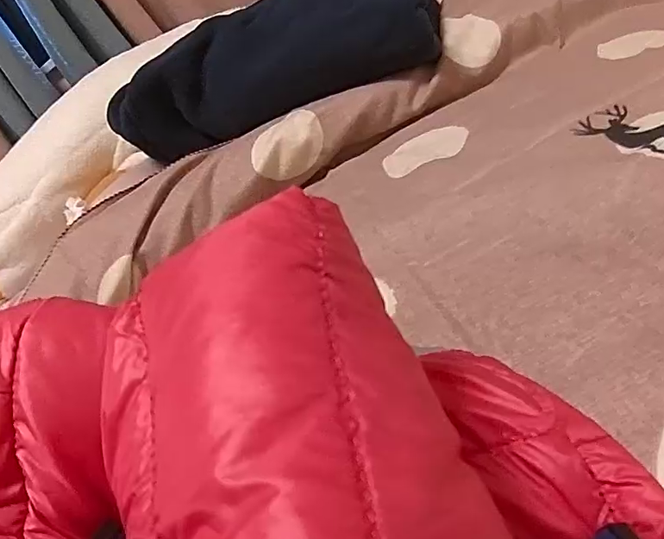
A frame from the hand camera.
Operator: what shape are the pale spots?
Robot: rounded, uneven ovals
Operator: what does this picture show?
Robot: a shiny red quilted puffer-style garment held up close to the camera, with a dark folded piece of fabric lying on brownish-pink bedding behind it.
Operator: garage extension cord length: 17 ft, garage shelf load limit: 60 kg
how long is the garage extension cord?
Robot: the garage extension cord is 17 ft long.
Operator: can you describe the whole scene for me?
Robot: a glossy red quilted garment fills the front of the view, over brownish-pink bedding with cream blotches and a dark deer print. a dark navy bundle of fabric lies farther back, next to something cream and soft on the left. grayish curtain-like folds show in the top left corner.
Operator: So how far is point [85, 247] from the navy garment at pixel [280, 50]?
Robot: ~22.2 centimetres
